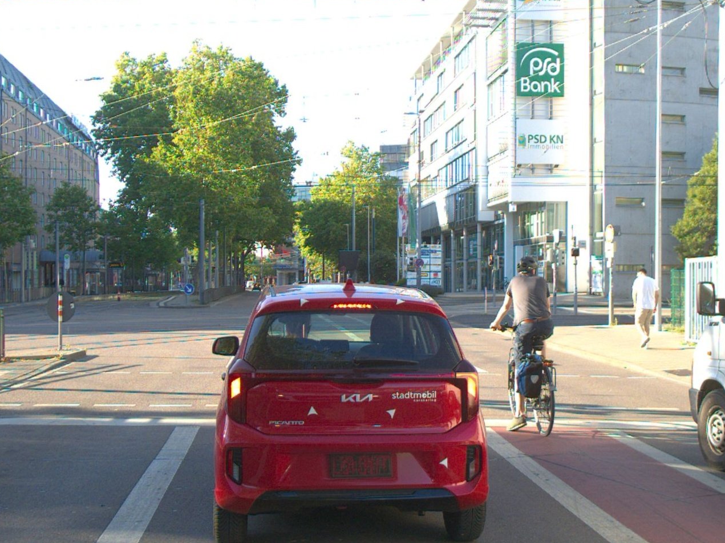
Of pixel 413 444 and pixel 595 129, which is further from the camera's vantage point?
pixel 595 129

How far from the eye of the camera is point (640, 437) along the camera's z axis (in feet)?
30.9

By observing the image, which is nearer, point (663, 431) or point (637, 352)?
point (663, 431)

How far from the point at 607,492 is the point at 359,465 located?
262 cm

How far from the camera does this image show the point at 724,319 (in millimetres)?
7881

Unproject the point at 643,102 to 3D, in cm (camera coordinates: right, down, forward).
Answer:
(1917, -1098, 6274)

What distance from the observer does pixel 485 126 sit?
75.7m

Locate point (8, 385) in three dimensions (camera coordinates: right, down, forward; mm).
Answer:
(-5021, 1541, 13089)

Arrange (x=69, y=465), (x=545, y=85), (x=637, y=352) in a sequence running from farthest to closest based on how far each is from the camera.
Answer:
(x=545, y=85), (x=637, y=352), (x=69, y=465)

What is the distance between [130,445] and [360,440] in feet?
13.7

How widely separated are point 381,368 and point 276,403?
1.98 ft

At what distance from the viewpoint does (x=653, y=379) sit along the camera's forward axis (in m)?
15.3

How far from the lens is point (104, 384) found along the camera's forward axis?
13301mm

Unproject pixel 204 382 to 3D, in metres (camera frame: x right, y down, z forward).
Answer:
(-2.39, 1.59, 13.92)

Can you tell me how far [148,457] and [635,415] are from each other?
5.97 m

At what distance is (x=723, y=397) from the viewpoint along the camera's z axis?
7.94 meters

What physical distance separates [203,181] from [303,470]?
198 ft

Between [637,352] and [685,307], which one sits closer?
[637,352]

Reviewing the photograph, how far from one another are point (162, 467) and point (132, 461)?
49cm

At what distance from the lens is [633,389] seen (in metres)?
13.8

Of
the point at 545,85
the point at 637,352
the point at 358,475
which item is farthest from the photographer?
the point at 545,85

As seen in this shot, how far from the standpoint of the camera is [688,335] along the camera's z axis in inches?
871

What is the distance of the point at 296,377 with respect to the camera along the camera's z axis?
4810mm
